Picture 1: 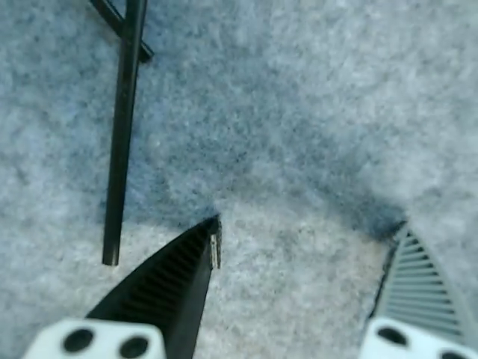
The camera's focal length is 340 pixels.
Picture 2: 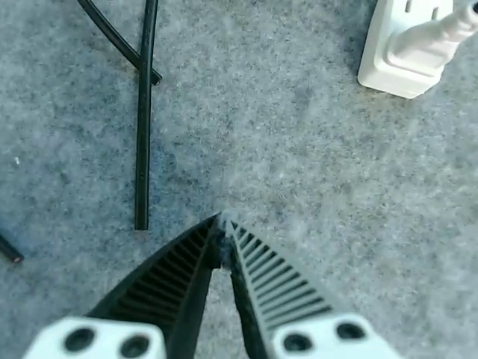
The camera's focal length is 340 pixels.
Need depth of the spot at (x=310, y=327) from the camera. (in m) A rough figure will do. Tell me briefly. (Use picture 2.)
Around 0.08 metres.

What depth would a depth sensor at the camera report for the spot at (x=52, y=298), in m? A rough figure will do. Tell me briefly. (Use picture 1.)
It's roughly 0.15 metres from the lens.

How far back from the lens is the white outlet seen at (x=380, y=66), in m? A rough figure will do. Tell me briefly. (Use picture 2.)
Maybe 0.20 metres.

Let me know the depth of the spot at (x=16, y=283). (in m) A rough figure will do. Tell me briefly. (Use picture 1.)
Maybe 0.15 metres.

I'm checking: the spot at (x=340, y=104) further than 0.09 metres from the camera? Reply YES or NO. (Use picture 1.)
YES

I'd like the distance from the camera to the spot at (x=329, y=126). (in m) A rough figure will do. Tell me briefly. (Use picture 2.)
Roughly 0.21 metres from the viewpoint.

